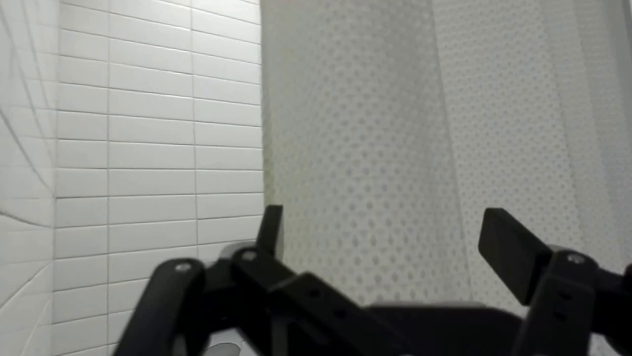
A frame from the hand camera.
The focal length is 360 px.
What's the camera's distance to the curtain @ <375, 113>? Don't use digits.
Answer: Twenty-one centimetres.
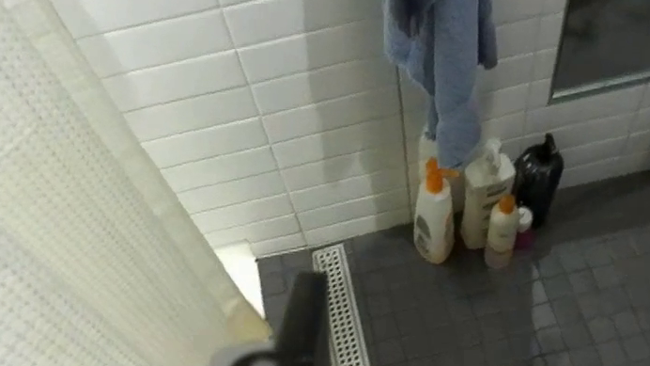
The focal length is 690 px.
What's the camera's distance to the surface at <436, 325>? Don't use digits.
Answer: One hundred sixty-two centimetres.
